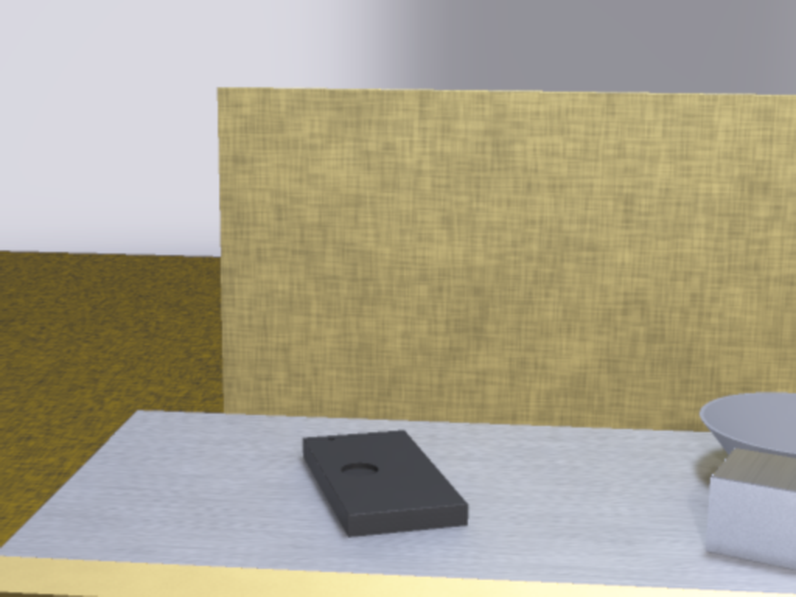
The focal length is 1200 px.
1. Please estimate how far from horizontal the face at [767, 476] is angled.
About 0 deg.
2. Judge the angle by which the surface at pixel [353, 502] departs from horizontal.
About 1 deg.
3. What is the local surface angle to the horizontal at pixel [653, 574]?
About 0 deg.
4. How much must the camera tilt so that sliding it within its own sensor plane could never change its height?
About 78 deg.
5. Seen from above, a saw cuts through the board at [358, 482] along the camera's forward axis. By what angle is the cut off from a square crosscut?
About 75 deg.
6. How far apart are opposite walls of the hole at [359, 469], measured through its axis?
About 1.0 inches.
